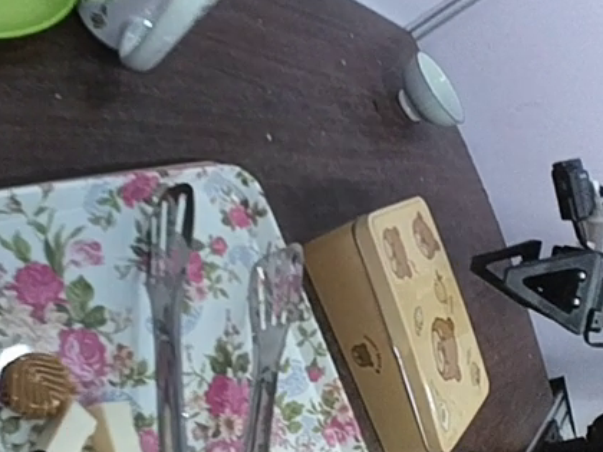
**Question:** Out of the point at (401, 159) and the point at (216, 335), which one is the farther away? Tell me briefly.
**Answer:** The point at (401, 159) is further.

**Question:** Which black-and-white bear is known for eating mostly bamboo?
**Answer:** The giant panda

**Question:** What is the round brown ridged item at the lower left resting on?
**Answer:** The floral tray

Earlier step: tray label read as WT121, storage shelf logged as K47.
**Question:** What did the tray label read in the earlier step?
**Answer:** WT121

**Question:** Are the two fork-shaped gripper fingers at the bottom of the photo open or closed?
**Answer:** They are open, with a gap between them.

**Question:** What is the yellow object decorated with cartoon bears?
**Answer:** It is a rectangular box that looks like a tin.

